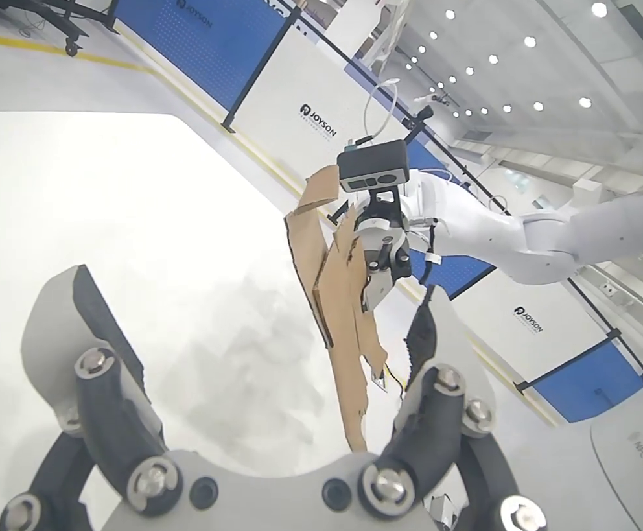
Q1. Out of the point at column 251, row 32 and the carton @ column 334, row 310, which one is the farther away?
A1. the point at column 251, row 32

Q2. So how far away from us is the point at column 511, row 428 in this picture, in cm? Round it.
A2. ~267 cm

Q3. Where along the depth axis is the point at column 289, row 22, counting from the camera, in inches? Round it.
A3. ~102 in

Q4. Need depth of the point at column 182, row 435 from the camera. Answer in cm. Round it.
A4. ~23 cm

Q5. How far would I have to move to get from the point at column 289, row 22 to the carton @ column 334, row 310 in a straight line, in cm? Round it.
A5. ~320 cm

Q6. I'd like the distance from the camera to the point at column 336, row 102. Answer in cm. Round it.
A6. ~284 cm

